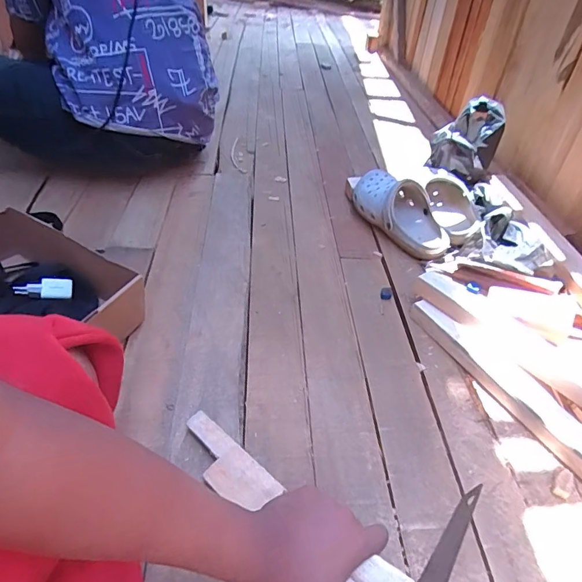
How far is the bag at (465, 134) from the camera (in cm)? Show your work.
Edge pixels: (485, 95), (454, 174)
Real size across the line of sight ≈ 20.0 cm
Apparent size = √((485 - 454)² + (174 - 95)²) = 85 px
Focal length ≈ 430 px
Distance = focal length × real size / apparent size = 430 × 20.0 / 85 = 101.2 cm
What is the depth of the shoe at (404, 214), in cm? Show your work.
Edge pixels: (348, 178), (444, 254)
Real size across the line of sight ≈ 26.3 cm
Apparent size = √((444 - 348)² + (254 - 178)²) = 122 px
Distance = focal length × real size / apparent size = 430 × 26.3 / 122 = 92.7 cm
